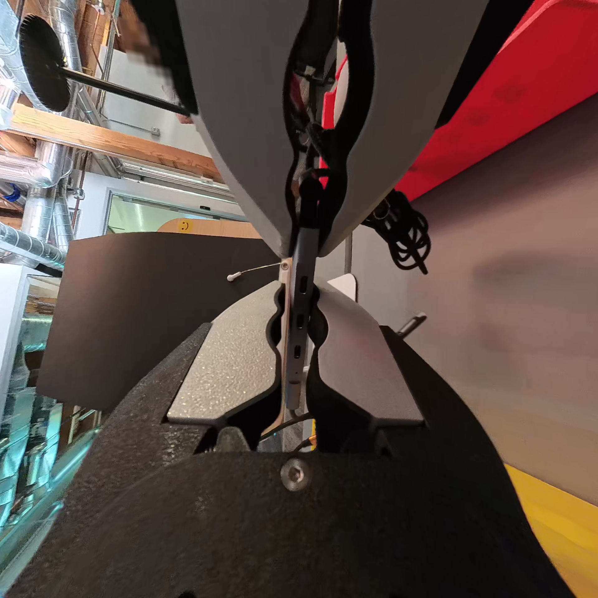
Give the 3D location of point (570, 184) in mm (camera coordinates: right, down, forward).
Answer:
(207, -87, 191)

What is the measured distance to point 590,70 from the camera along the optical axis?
0.537ft

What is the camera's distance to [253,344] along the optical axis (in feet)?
0.280

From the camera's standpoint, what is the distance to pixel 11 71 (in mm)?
2151

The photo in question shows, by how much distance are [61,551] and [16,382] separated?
13.035ft

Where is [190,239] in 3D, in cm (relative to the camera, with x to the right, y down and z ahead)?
(-17.7, -9.8, 41.1)

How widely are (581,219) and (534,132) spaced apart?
9.3 centimetres

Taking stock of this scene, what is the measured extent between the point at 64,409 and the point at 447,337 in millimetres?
6075

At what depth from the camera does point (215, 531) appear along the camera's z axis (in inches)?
1.66

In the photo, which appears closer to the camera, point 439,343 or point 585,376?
point 585,376

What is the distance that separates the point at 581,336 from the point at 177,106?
6.997 feet

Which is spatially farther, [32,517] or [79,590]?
[32,517]

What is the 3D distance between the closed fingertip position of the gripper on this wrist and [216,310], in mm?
281

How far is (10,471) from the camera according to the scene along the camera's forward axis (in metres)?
2.550

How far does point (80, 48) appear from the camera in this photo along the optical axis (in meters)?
3.810

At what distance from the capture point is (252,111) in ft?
0.201

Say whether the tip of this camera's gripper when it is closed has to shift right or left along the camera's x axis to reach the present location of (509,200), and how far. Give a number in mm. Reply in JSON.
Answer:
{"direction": "right", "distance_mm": 194}

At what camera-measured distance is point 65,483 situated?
4.283 m

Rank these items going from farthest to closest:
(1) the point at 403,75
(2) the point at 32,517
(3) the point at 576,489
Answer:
(2) the point at 32,517, (3) the point at 576,489, (1) the point at 403,75

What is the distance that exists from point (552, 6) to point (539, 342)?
0.675ft

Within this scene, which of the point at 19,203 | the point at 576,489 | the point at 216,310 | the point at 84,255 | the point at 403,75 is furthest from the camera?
the point at 19,203

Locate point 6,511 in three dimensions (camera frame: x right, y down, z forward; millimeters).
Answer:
(-2959, 2144, 2534)

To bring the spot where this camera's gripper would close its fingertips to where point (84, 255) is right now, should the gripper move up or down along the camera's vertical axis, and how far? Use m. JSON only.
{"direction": "up", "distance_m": 0.071}

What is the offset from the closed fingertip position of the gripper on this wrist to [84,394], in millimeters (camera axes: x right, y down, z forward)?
(-341, 161, 256)

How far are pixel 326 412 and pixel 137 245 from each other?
0.464 meters

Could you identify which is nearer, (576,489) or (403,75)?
(403,75)

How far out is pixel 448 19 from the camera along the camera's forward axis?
0.177ft
